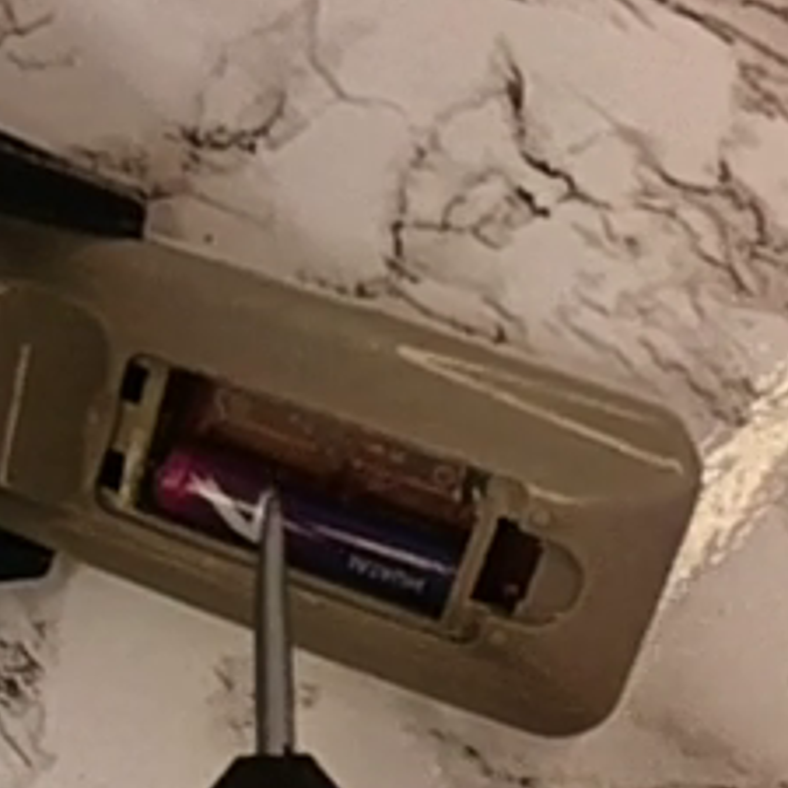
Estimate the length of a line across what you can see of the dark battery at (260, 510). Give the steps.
True size ≈ 4.3 cm
Edges: (155, 472), (454, 581)
Size in pixels = sqrt((454 - 155)^2 + (581 - 472)^2) = 318 px
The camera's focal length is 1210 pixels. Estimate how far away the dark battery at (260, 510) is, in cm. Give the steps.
Distance = focal length * true size / size in pixels = 1210 * 4.3 / 318 = 16.4 cm
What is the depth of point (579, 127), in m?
0.196
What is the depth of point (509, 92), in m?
0.201
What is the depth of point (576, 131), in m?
0.196
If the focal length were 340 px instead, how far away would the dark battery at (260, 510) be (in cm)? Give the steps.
Distance = focal length * true size / size in pixels = 340 * 4.3 / 318 = 4.6 cm
